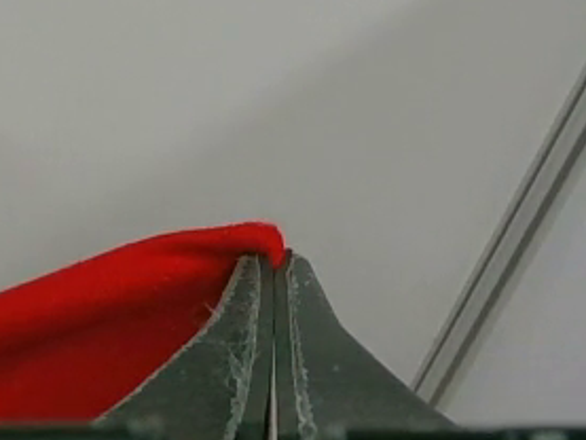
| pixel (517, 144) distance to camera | 697 millimeters |
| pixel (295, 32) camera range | 639 millimeters |
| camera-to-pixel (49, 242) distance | 709 millimeters |
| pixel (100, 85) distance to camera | 647 millimeters |
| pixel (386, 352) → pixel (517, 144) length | 232 millimeters |
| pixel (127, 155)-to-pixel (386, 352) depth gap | 112 millimeters |
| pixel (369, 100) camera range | 669 millimeters |
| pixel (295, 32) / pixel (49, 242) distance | 276 millimeters |
